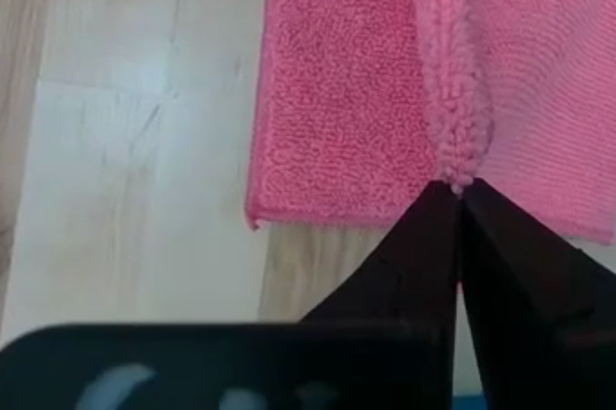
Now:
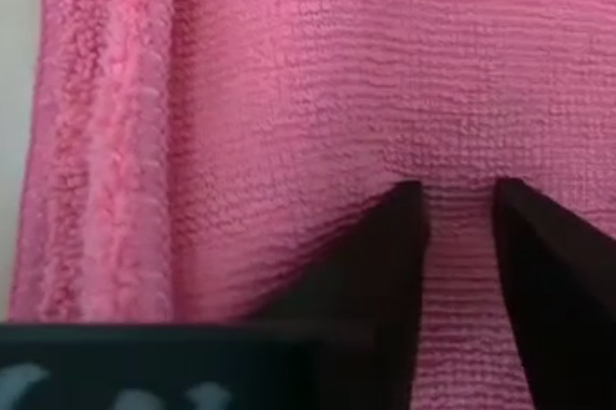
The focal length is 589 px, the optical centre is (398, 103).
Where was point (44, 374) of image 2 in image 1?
on the gripper
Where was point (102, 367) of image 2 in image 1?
on the gripper
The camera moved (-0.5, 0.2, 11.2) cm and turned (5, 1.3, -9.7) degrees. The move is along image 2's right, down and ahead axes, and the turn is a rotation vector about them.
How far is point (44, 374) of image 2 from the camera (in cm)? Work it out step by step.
Same point in image 1: it moves with the camera, so can't triangulate
Estimated depth: about 3.5 cm
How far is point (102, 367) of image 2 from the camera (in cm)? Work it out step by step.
Same point in image 1: it moves with the camera, so can't triangulate
Estimated depth: about 3.5 cm
